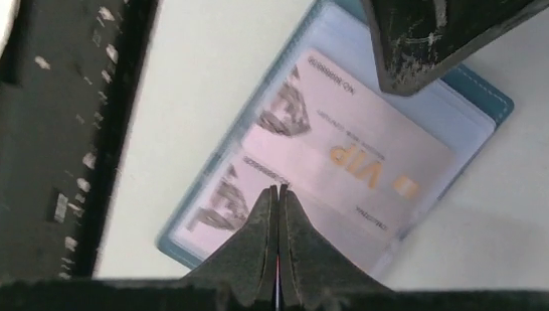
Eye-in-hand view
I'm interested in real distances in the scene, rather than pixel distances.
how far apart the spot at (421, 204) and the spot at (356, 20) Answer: 9 cm.
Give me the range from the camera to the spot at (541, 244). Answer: 22 cm.
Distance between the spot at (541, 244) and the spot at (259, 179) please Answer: 15 cm.
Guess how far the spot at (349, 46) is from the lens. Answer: 19 cm.
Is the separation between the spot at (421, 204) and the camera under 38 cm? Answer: Yes.
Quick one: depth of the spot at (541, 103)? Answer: 20 cm.
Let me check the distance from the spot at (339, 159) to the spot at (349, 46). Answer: 5 cm.
